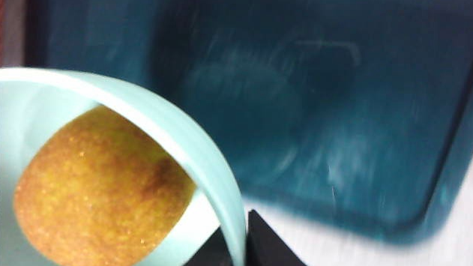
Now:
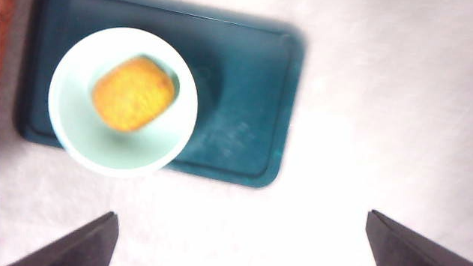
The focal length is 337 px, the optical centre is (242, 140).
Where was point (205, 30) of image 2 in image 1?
out of view
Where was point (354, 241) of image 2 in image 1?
out of view
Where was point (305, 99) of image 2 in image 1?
out of view
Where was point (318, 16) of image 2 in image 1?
out of view
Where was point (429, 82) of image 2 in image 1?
out of view
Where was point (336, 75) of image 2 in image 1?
out of view
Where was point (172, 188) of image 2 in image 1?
hidden
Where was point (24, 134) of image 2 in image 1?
hidden
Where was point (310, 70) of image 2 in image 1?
out of view
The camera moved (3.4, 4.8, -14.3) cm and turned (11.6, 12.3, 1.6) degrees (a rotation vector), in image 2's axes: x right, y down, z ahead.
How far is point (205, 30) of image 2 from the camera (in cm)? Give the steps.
In image 1: out of view, so can't triangulate
Estimated depth ~ 33.2 cm
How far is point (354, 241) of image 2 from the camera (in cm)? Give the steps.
In image 1: out of view, so can't triangulate
Estimated depth ~ 34.5 cm
